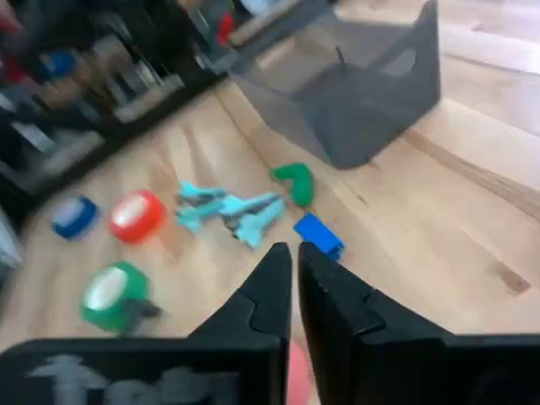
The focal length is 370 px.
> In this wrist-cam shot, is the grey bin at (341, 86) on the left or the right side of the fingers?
right
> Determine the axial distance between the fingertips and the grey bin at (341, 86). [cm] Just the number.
18
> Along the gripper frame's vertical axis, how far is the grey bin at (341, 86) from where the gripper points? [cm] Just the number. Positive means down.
-4
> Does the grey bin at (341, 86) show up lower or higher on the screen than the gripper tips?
higher
